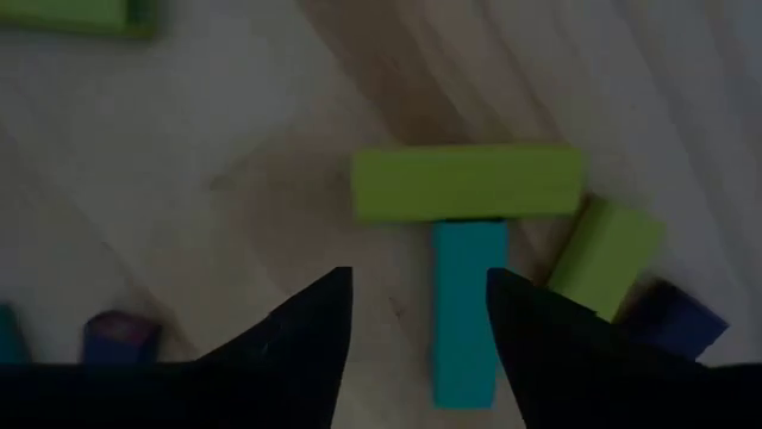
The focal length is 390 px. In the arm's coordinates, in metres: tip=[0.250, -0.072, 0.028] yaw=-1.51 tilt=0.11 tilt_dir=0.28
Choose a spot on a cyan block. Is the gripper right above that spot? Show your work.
Cyan block: pixel (467, 311)
Going straight down, the gripper lands at: (413, 241)
Gap right in the image ≈ 0.019 m
Gap up in the image ≈ -0.021 m
Image right, in the arm's axes = (cos(yaw), sin(yaw)) = (cos(-1.51), sin(-1.51)) = (0.061, -0.998)
Image up, in the arm's axes = (-sin(yaw), cos(yaw)) = (0.998, 0.061)
Move = gap right × image right + gap up × image up = 0.019 × (0.061, -0.998) + (-0.021) × (0.998, 0.061) = (-0.020, -0.020) m
Target = tip + move = (0.250, -0.072) + (-0.020, -0.020) = (0.230, -0.092) m
Length of the move = √((-0.020)² + (-0.020)²) = 0.028 m
Lined up (within 0.02 m)? 0.028 ≥ 0.02, so no
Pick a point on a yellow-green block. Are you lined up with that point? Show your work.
Yellow-green block: pixel (467, 182)
Going straight down, the gripper lands at: (413, 241)
Gap right in the image ≈ 0.017 m
Gap up in the image ≈ 0.025 m
Image right, in the arm's axes = (cos(yaw), sin(yaw)) = (cos(-1.51), sin(-1.51)) = (0.061, -0.998)
Image up, in the arm's axes = (-sin(yaw), cos(yaw)) = (0.998, 0.061)
Move = gap right × image right + gap up × image up = 0.017 × (0.061, -0.998) + 0.025 × (0.998, 0.061) = (0.026, -0.015) m
Target = tip + move = (0.250, -0.072) + (0.026, -0.015) = (0.276, -0.087) m
Length of the move = √(0.026² + (-0.015)²) = 0.030 m
Lined up (within 0.02 m)? 0.030 ≥ 0.02, so no
